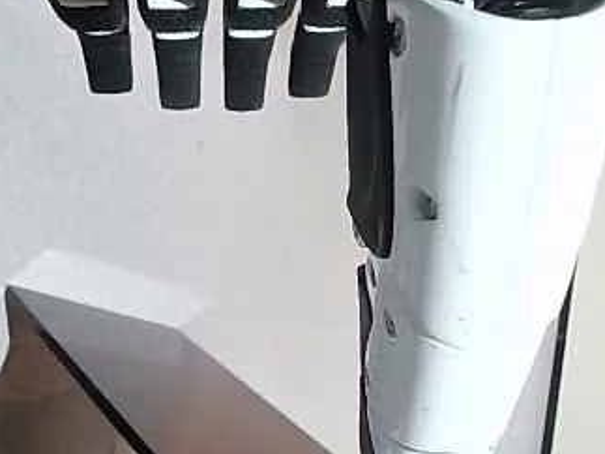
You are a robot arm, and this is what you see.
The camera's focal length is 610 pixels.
Operator: In terms of depth, which comes first from the camera: the brown box at <223, 439> or the point at <570, 338>?
Robot: The brown box at <223, 439>.
Operator: From the point at <570, 338>, how far is the brown box at <223, 439> in cm? Say it as you would aloud.
Robot: One hundred sixty centimetres.
Operator: The point at <55, 321> — depth in cm? Say it as you would aloud.
Robot: Fifty-eight centimetres.
Operator: What's the camera's distance to the point at <42, 10> in cm? Say it as you would aloud.
Robot: Sixty centimetres.
Operator: What's the as-the-crow-flies distance from the point at <55, 321> to the point at <42, 10> in cm? Say it as you would aloud.
Robot: Thirty-three centimetres.
Operator: At what distance from the camera does the point at <197, 259> appear in cm? Say it as you would aloud.
Robot: Eighty-one centimetres.
Operator: How much distance separates the camera from the point at <604, 257> in cm? Say it as you would aloud.
Robot: One hundred eighty-five centimetres.
